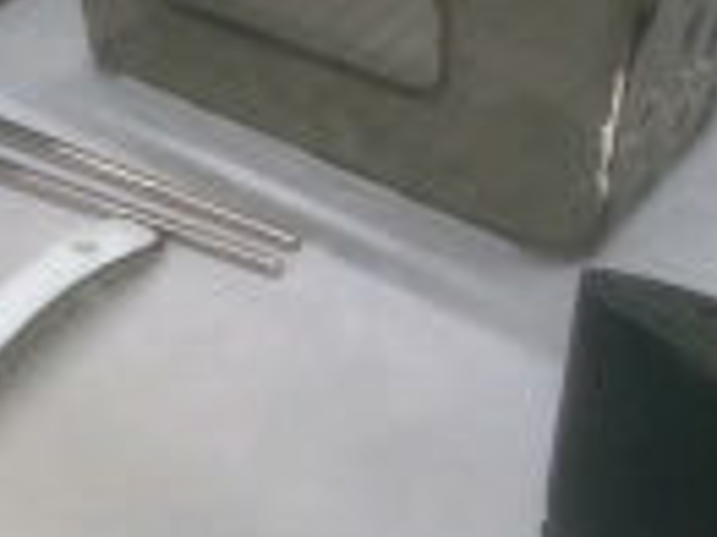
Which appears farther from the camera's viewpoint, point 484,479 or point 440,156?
point 440,156

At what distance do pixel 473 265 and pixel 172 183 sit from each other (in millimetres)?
75

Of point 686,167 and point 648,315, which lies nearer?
point 648,315

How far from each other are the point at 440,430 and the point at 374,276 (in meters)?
0.044

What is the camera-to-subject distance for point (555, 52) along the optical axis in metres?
0.240

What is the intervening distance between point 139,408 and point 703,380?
0.169 metres

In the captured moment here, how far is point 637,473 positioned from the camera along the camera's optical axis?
0.316ft

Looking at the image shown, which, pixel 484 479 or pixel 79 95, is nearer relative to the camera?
pixel 484 479

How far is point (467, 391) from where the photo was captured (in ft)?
0.813

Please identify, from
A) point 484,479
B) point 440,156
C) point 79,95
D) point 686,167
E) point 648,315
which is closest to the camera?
point 648,315

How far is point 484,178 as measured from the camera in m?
0.270

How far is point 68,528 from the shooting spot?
0.724 ft

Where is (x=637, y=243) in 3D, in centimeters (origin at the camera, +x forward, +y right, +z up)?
(28.0, 5.8, 0.5)

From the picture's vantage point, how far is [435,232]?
0.281 metres

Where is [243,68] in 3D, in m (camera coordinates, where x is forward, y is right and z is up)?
(0.294, -0.029, 0.049)

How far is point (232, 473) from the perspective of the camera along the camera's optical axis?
0.760ft

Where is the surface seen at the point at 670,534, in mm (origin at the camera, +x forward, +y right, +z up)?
(93, 21, -19)

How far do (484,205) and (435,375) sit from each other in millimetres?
45

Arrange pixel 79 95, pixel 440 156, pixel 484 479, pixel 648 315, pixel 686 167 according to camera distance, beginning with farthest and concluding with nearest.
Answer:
1. pixel 79 95
2. pixel 686 167
3. pixel 440 156
4. pixel 484 479
5. pixel 648 315

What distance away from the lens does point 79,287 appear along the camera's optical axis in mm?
266

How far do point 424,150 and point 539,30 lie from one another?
0.046 meters

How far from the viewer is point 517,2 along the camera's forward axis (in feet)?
0.773

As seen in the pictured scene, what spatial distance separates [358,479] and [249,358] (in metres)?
0.037
